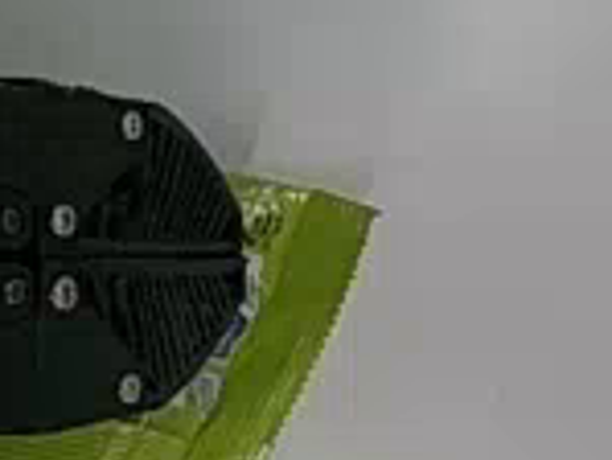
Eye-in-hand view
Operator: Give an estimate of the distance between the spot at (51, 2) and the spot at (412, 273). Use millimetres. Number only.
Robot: 122
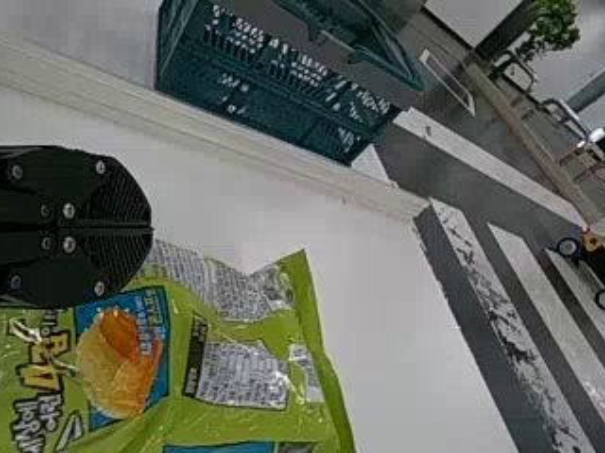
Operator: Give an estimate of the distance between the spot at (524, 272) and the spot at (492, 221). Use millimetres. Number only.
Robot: 488
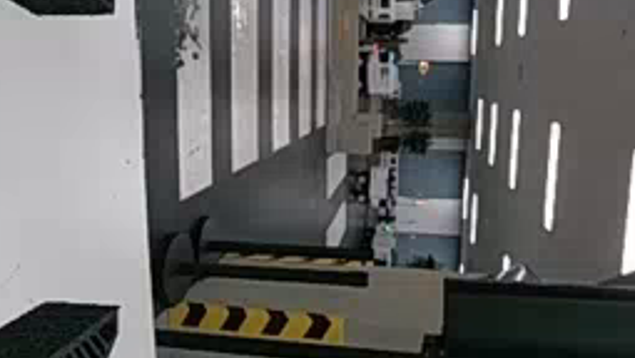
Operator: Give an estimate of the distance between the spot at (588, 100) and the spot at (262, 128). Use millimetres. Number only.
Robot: 3193
